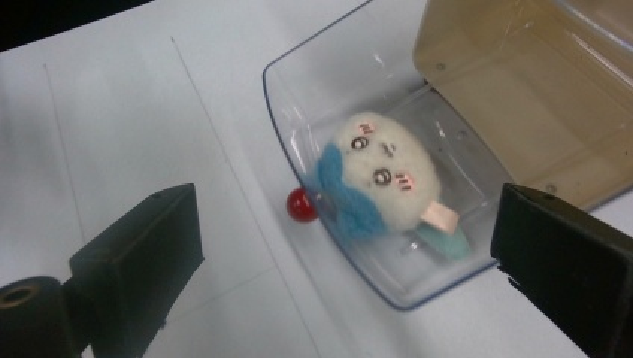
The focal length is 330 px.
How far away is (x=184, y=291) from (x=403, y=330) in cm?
11.3

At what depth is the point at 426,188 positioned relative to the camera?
148 mm

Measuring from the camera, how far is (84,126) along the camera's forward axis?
220 mm

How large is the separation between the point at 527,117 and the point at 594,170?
0.042 m

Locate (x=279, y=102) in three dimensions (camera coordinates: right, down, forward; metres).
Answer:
(-0.024, -0.052, 0.220)

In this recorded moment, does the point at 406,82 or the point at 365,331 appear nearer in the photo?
the point at 365,331

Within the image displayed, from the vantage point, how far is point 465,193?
184 mm

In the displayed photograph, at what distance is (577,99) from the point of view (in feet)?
0.609

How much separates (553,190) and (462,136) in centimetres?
5.7

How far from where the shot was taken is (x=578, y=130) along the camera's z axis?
0.580 feet

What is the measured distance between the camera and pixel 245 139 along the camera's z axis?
0.208m

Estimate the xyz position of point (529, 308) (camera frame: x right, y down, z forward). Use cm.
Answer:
(10.4, 6.3, 15.7)

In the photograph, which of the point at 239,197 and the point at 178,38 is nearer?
the point at 239,197

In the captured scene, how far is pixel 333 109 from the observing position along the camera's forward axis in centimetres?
21.4

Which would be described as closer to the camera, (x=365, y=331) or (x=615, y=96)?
(x=365, y=331)

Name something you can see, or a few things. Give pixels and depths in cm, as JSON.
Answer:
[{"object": "plush", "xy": [384, 175], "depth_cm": 14.8}, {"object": "drawer", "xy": [299, 105], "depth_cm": 21.8}]

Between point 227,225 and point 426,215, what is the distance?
107 millimetres

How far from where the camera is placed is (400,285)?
0.542 ft
